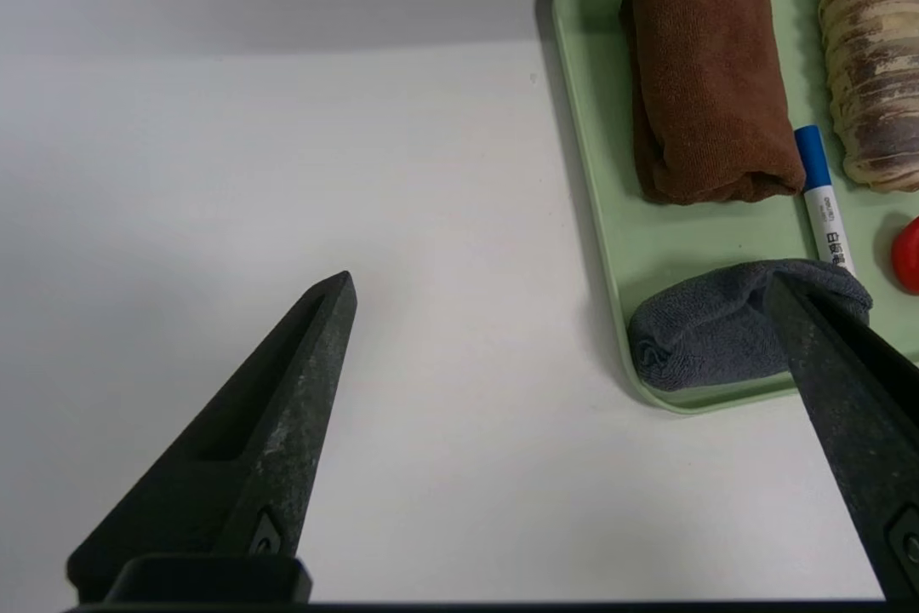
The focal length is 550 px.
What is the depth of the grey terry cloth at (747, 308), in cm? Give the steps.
Physical size ≈ 5.5 cm
Edges: (739, 265), (761, 376)
Apparent size = √((761 - 739)² + (376 - 265)²) = 113 px
Distance = focal length · physical size / apparent size = 550 · 5.5 / 113 = 26.8 cm
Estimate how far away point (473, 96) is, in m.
0.306
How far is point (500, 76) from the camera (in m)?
0.311
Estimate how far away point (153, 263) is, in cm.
26.1
